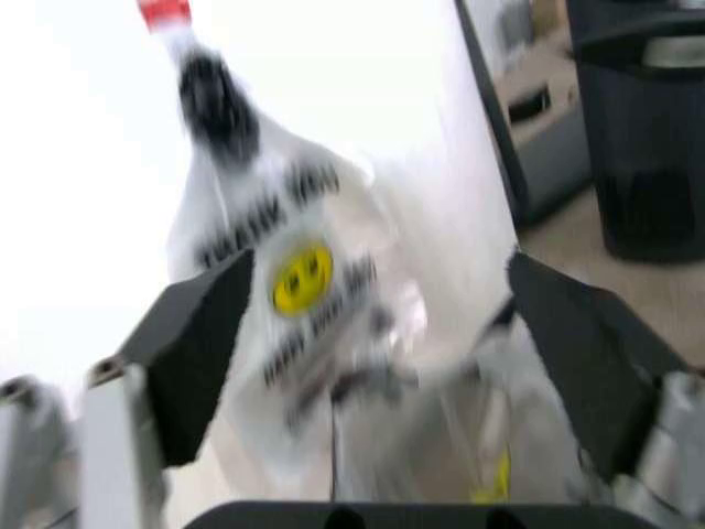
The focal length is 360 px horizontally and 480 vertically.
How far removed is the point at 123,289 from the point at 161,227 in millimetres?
77

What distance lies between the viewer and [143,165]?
0.467 metres

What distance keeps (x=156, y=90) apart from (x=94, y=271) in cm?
19.3

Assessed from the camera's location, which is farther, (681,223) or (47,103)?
(681,223)

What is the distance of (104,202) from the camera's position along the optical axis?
1.481ft

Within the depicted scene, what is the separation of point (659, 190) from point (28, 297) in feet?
3.370

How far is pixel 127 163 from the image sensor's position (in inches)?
18.12

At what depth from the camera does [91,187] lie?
44.4cm

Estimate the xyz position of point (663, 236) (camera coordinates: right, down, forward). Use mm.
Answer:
(629, -45, 706)

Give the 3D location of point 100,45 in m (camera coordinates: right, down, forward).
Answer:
(-0.308, -0.205, 0.438)

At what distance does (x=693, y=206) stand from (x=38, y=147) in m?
1.047

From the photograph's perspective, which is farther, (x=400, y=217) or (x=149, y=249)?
(x=400, y=217)

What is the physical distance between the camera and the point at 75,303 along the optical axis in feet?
1.455

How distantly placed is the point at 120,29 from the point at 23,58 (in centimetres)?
10.4

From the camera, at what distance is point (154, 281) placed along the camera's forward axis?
0.472 m

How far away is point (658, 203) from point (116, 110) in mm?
936

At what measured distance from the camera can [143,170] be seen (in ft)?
1.532

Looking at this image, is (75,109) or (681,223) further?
(681,223)

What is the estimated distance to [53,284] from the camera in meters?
0.432

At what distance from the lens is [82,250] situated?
1.455ft

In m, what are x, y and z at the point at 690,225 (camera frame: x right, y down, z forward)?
(0.655, -0.059, 0.679)
